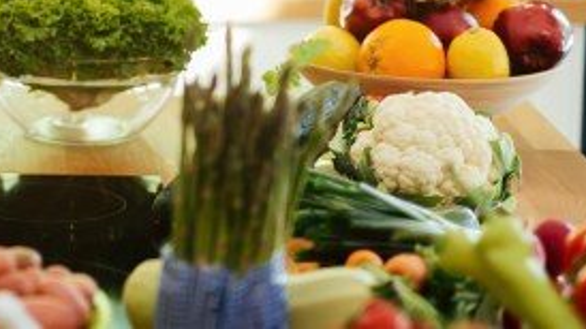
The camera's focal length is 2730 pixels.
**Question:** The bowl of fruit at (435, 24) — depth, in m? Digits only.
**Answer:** 3.1

